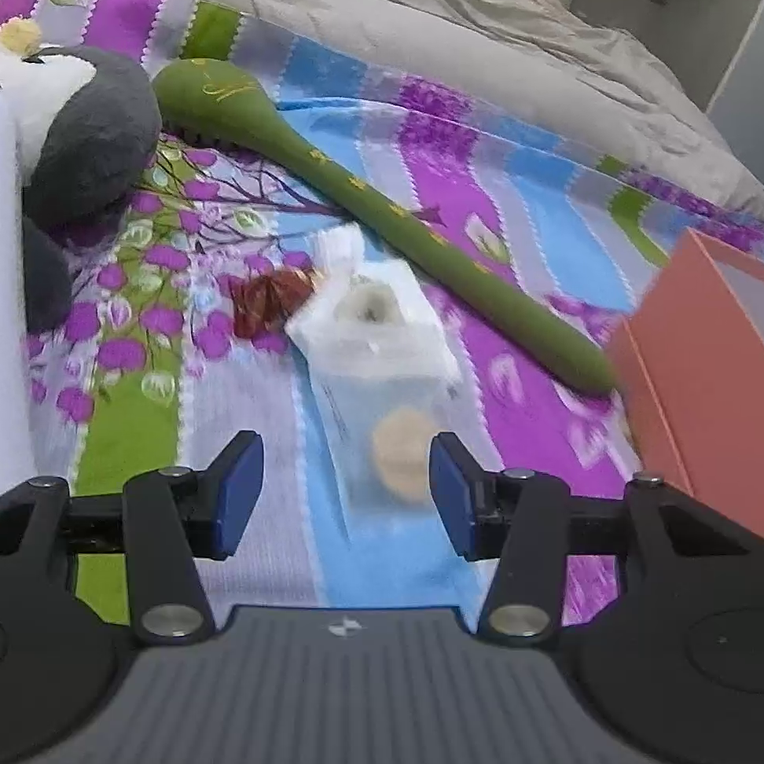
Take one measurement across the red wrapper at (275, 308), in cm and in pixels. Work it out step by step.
True size ≈ 3.5 cm
Opposite edges: (267, 270), (280, 332)
Size in the image = √((280 - 267)² + (332 - 270)²) = 63 px
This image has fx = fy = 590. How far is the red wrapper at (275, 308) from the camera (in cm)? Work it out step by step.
Depth = focal length × true size / size in the image = 590 × 3.5 / 63 = 32.8 cm
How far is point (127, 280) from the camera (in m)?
0.319
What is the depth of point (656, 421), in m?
0.336
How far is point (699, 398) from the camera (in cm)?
30.7
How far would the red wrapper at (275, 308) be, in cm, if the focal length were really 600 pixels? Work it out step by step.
Depth = focal length × true size / size in the image = 600 × 3.5 / 63 = 33.3 cm
